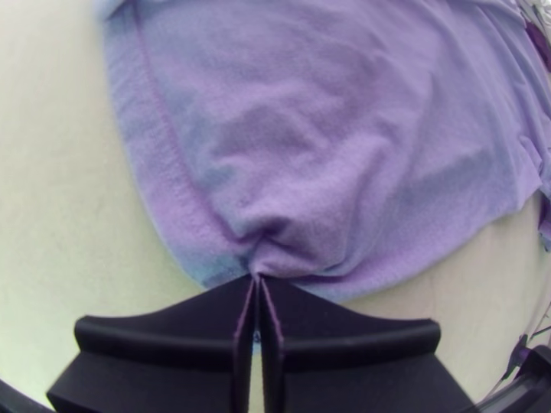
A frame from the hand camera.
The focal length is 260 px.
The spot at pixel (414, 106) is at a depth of 12.8 centimeters.
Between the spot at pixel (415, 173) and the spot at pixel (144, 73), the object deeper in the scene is the spot at pixel (415, 173).
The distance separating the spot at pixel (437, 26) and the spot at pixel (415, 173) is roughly 13.5 centimeters.
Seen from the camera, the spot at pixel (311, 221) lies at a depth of 10.4 centimeters.
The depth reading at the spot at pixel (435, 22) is 14.1 centimeters.
